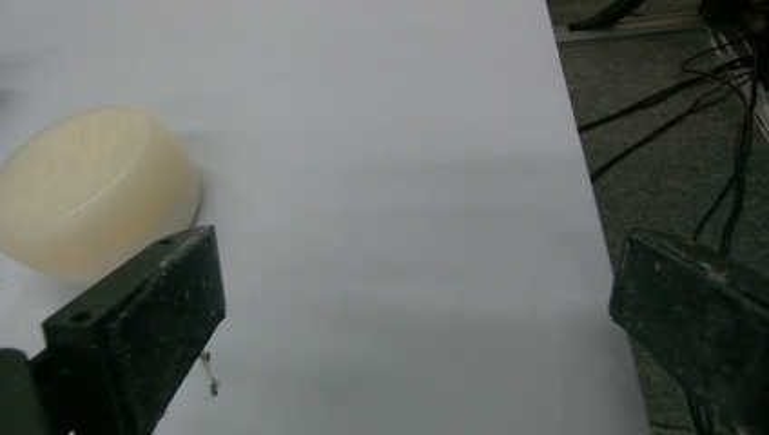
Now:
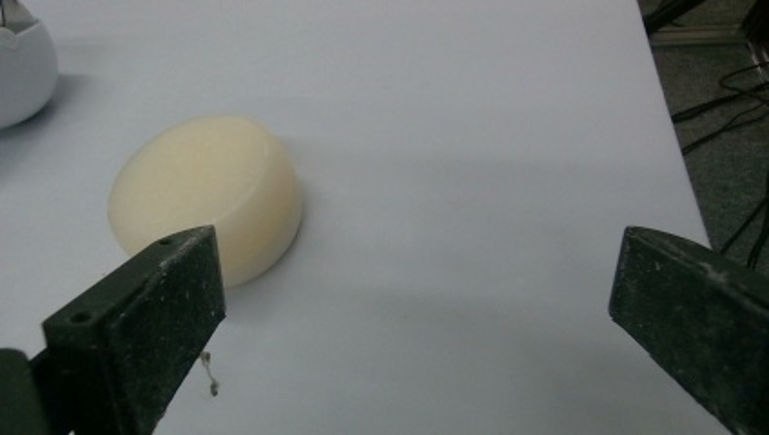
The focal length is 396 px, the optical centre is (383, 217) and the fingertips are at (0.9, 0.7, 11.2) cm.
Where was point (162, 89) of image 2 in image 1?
[78, 96]
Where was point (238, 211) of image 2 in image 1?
[102, 197]
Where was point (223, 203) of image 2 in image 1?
[90, 190]
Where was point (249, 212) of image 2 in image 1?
[118, 198]
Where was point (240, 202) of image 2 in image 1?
[108, 188]
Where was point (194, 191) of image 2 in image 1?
[64, 181]
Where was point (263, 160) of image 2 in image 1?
[140, 146]
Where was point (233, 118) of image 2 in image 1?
[116, 109]
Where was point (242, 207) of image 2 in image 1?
[110, 193]
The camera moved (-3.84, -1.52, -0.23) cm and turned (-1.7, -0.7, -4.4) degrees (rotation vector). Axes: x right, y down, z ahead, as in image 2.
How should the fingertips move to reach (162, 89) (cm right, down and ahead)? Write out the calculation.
Match in image 1: (78, 96)
Lens distortion: small
Corrected for the turn = (78, 96) rotated by (1.7, 0.7, 4.4) degrees = (93, 61)
Disparity in x = 93 − 162 = -69 px
Pixels from centre = 93 − 383 = -290 px
Depth = (focal length × move right − pixels from centre × move ahead) / disparity = (396 × (-3.84) − (-290) × (-0.23)) / (-69) = (-1520.64 − 66.7) / (-69) = -1587.34 / (-69) = 23.0 cm
Right of the camera ≈ -13.0 cm
Down from the camera ≈ -7.5 cm
From the fingertips = (right, down, depth) − fingertips = (-13.0, -7.5, 23.0) − (0.9, 0.7, 11.2) = (-13.9, -8.2, 11.8) cm
Between the fingers? no
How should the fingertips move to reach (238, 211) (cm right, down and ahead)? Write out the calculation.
Match in image 1: (102, 197)
Lens distortion: small
Corrected for the turn = (102, 197) rotated by (1.7, 0.7, 4.4) degrees = (111, 164)
Disparity in x = 111 − 238 = -127 px
Pixels from centre = 111 − 383 = -272 px
Depth = (focal length × move right − pixels from centre × move ahead) / disparity = (396 × (-3.84) − (-272) × (-0.23)) / (-127) = (-1520.64 − 62.56) / (-127) = -1583.2 / (-127) = 12.5 cm
Right of the camera = (x − centre x) × depth / focal length = (238 − 383) × 12.5 / 396 = -4.6 cm
Down from the camera = (y − centre y) × depth / focal length = (211 − 217) × 12.5 / 396 = -0.2 cm
From the fingertips = (right, down, depth) − fingertips = (-4.6, -0.2, 12.5) − (0.9, 0.7, 11.2) = (-5.5, -0.9, 1.3) cm
Between the fingers? no
